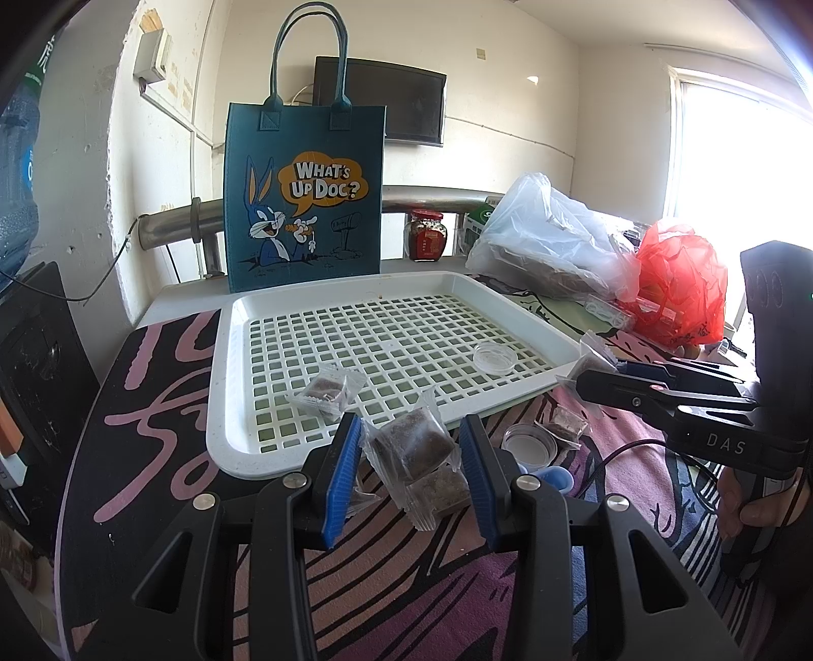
Judging by the image, which way, down or up, should the white slotted tray located at 410,331 go to reach the blue cartoon tote bag located at 303,168?
[A] up [B] down
=> [A] up
In terms of width, is the red-lidded jar smaller than 5 cm?
[A] Yes [B] No
=> [B] No
Horizontally in the photo, is the path from the blue cartoon tote bag located at 303,168 to the red-lidded jar to the right or to the left?
[A] left [B] right
=> [B] right
Okay, so there's the blue cartoon tote bag located at 303,168. Is the wall-mounted television farther from the camera than that, or closer?
[A] farther [B] closer
=> [A] farther
